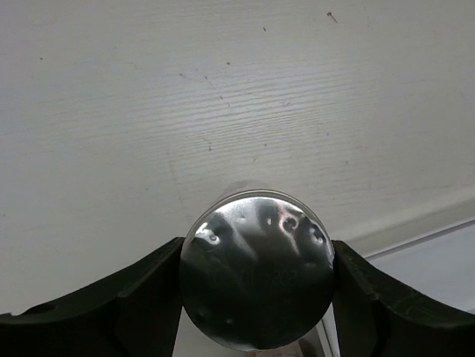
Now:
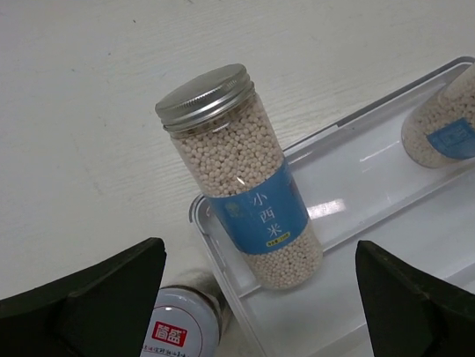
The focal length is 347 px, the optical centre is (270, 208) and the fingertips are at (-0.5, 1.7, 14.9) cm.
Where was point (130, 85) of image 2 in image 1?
[247, 108]
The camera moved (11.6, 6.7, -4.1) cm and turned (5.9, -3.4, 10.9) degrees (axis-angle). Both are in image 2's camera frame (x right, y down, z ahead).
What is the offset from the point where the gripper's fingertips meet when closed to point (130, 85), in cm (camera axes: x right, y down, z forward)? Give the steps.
Same point in image 1: (247, 108)
Lens distortion: small
With the camera's turn undone = (247, 108) rotated by (-5.9, 3.4, -10.9) degrees = (253, 150)
Disparity in x = 253 − 130 = 123 px
Pixels from centre = 253 − 270 = -17 px
Depth = (focal length × move right − pixels from centre × move ahead) ÷ disparity = (347 × 11.6 − (-17) × (-4.1)) ÷ 123 = (4025.2 − 69.7) ÷ 123 = 3955.5 ÷ 123 = 32.2 cm
Right of the camera = (x − centre x) × depth ÷ focal length = (130 − 270) × 32.2 ÷ 347 = -13.0 cm
Down from the camera = (y − centre y) × depth ÷ focal length = (85 − 208) × 32.2 ÷ 347 = -11.4 cm
Offset = (right, down, depth) − fingertips = (-13.0, -11.4, 32.2) − (-0.5, 1.7, 14.9) = (-12.5, -13.1, 17.3) cm
Would the fingertips close on that exact spot? no
